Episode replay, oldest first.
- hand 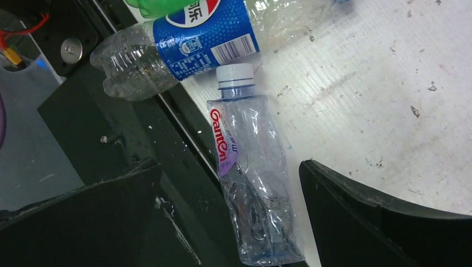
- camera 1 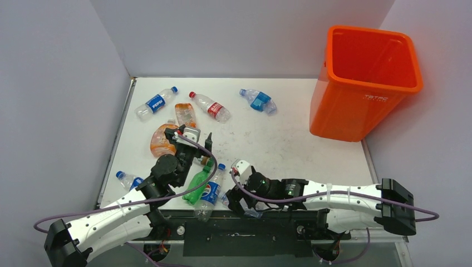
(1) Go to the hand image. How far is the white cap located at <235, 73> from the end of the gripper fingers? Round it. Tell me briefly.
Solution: 8 centimetres away.
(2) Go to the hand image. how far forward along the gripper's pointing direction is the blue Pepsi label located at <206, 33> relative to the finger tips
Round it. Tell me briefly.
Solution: Around 10 centimetres forward.
